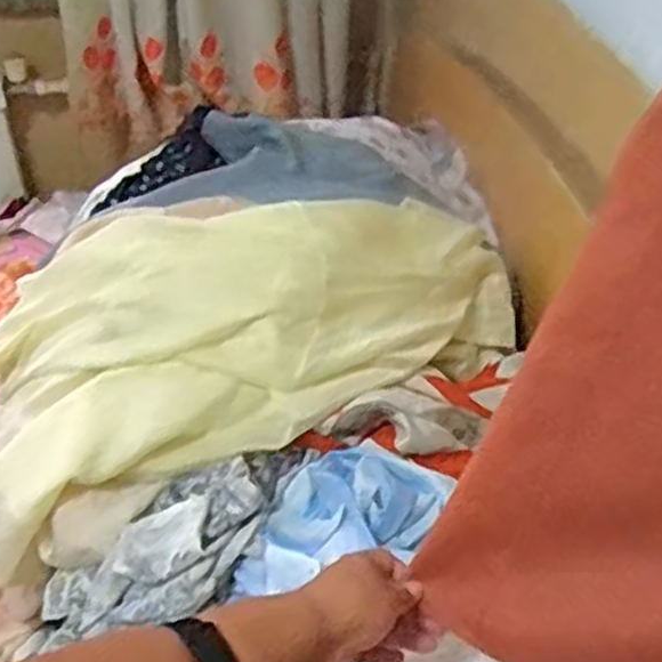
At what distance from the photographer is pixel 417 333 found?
36.63 inches

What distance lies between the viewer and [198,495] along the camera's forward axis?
83.0 centimetres

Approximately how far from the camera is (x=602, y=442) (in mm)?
526

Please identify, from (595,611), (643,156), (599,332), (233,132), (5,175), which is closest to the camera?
(643,156)

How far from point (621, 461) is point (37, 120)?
4.874 ft

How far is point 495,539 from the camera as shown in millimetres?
588

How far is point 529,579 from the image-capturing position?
585 millimetres

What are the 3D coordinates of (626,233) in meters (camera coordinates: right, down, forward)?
(0.162, -0.054, 0.479)

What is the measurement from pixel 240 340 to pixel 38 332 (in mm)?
246

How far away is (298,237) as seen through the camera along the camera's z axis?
920mm

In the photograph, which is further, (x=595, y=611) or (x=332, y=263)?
(x=332, y=263)

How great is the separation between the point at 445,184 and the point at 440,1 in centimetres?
34.7

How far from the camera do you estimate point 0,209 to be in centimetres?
169.2

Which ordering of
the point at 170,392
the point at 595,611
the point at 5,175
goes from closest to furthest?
the point at 595,611 < the point at 170,392 < the point at 5,175

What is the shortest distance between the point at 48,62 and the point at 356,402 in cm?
112.6

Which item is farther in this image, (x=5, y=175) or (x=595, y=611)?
(x=5, y=175)

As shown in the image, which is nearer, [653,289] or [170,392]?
[653,289]

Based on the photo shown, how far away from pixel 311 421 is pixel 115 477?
20.3cm

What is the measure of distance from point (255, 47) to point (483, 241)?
717mm

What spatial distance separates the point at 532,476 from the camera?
56.1 cm

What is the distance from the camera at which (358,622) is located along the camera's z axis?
0.557 metres

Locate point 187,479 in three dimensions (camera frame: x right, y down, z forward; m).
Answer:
(-0.142, 0.148, 0.847)

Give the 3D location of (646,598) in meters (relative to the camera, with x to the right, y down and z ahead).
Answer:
(0.198, 0.168, 0.546)
